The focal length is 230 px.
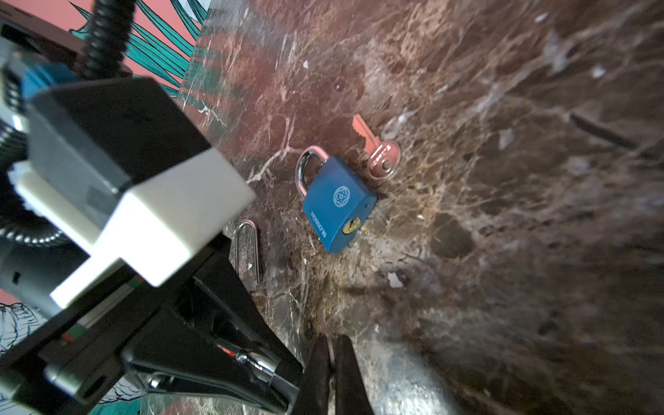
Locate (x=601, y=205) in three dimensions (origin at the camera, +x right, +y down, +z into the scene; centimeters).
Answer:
(7.4, -0.3, 6.3)

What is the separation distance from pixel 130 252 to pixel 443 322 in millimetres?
105

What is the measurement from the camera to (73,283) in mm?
79

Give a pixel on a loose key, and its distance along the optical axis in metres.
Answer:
[377,154], 0.118 metres

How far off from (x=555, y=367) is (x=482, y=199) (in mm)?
50

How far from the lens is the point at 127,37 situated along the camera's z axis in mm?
72

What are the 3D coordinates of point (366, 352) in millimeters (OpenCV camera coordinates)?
(18, 63, 114)

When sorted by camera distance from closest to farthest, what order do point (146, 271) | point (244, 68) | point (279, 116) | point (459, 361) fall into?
point (146, 271)
point (459, 361)
point (279, 116)
point (244, 68)

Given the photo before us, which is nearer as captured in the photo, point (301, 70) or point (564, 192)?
point (564, 192)

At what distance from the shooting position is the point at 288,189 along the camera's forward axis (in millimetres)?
178

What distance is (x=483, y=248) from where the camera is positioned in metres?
0.08

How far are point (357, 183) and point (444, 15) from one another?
0.252 feet

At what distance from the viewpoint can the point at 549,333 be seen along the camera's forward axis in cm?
6.8

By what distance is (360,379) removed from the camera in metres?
0.07

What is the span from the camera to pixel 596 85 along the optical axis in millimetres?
66

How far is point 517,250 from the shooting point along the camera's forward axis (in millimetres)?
75

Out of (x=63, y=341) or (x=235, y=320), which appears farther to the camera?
(x=235, y=320)

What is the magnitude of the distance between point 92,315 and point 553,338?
0.16m

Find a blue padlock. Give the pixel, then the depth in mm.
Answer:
[337, 205], 117 mm
